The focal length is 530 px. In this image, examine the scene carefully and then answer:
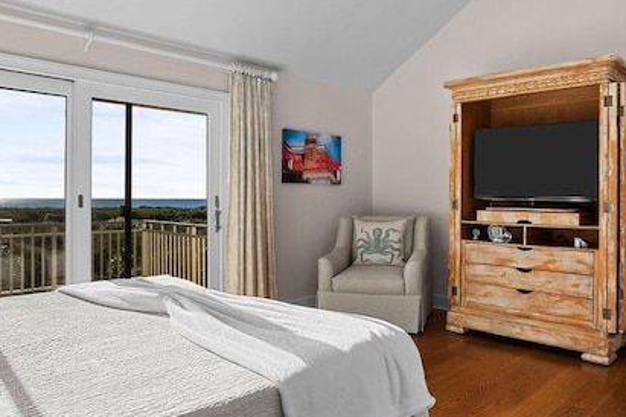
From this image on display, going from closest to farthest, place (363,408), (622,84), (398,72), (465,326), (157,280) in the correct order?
(363,408)
(157,280)
(622,84)
(465,326)
(398,72)

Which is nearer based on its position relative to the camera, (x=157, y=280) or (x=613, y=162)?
(x=157, y=280)

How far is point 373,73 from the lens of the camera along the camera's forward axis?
5149 millimetres

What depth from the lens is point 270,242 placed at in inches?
174

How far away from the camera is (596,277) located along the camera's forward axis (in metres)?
3.50

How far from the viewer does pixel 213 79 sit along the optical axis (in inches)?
165

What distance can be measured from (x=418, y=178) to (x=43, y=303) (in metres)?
3.57

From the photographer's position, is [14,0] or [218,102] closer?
[14,0]

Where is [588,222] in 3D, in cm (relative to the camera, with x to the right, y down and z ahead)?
(208, 11, 390)

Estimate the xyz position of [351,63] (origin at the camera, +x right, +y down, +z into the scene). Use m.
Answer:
(0.36, -1.36, 4.85)

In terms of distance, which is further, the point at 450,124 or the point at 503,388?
the point at 450,124

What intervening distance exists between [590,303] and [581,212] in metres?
0.65

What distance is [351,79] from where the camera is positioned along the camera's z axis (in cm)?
509

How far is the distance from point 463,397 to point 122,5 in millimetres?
3118

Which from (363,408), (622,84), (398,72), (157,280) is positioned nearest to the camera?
(363,408)

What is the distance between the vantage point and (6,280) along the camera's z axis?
3.43 metres

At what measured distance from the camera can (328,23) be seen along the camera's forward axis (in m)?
4.24

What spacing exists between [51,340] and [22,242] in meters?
1.96

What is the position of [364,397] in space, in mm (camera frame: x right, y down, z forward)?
(151, 540, 1539)

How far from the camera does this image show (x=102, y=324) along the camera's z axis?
1947 mm

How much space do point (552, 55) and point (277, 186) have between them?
2536 millimetres

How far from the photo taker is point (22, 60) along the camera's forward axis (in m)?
3.21

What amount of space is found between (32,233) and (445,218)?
3.34 meters
